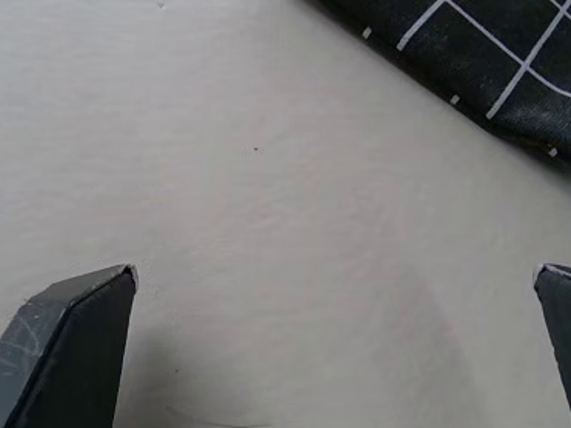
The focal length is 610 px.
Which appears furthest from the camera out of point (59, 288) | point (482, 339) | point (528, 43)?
point (528, 43)

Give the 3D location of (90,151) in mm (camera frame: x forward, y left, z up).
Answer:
(132, 42, 13)

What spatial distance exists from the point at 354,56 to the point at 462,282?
0.261ft

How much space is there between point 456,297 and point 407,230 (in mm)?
20

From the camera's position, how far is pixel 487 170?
0.574 feet

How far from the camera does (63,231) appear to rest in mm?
119

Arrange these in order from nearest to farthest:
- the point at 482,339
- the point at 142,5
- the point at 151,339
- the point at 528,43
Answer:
the point at 151,339 → the point at 482,339 → the point at 142,5 → the point at 528,43

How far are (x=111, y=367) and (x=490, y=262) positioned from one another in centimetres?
9.9

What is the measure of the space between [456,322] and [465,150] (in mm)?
60

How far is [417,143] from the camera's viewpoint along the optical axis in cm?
17.2

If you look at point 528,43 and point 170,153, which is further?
point 528,43

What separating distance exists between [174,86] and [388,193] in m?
0.059

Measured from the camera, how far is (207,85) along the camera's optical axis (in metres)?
0.156

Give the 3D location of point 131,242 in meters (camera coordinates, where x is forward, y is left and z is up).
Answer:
(0.123, 0.031, -0.006)

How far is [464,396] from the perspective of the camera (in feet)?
0.412

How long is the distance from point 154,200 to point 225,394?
4.5 cm

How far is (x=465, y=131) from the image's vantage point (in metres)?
0.185

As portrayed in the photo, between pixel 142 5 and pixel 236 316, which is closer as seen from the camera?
pixel 236 316

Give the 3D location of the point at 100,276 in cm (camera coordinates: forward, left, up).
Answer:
(9.6, 2.9, -1.0)

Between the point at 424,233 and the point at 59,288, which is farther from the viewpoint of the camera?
the point at 424,233

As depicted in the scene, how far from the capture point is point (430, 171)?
166 mm

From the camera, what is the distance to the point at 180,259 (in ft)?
0.409

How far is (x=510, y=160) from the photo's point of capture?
0.183 m
